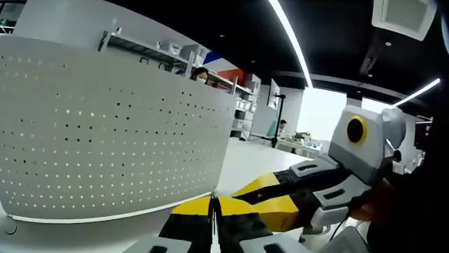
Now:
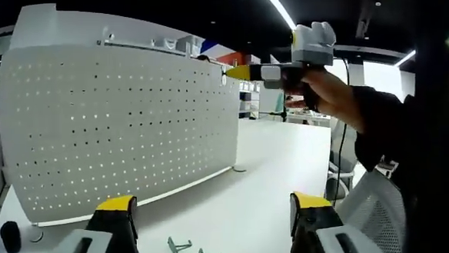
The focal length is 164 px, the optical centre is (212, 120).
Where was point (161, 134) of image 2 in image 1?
[145, 144]
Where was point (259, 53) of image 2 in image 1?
[261, 74]
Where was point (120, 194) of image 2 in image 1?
[95, 196]
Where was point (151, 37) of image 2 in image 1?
[158, 39]
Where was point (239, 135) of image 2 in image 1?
[226, 154]
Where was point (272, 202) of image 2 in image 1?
hidden
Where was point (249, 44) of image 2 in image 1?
[253, 64]
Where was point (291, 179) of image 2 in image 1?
hidden
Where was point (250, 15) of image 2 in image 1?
[259, 35]
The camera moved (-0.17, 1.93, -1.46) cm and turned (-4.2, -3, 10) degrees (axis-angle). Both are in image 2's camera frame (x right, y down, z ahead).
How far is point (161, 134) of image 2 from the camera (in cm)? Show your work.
Match in image 1: (145, 144)
Lens distortion: too large to triangulate
Depth ≈ 37.9 cm
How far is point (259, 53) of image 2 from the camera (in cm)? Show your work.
Match in image 1: (261, 74)
Lens distortion: too large to triangulate
Depth ≈ 503.4 cm
